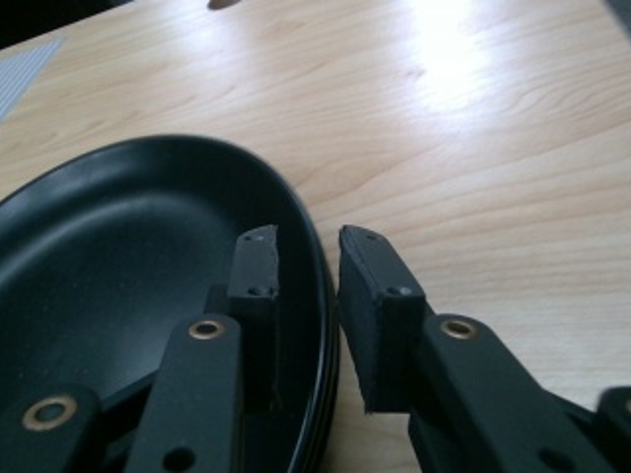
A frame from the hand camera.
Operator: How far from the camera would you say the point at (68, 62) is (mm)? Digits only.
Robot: 434
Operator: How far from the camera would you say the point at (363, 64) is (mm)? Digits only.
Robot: 266
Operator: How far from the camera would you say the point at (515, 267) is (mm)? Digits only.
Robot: 162
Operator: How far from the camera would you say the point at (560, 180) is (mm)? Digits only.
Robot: 178
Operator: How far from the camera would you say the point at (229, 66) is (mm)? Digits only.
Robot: 317
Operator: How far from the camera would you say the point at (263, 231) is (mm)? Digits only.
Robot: 97
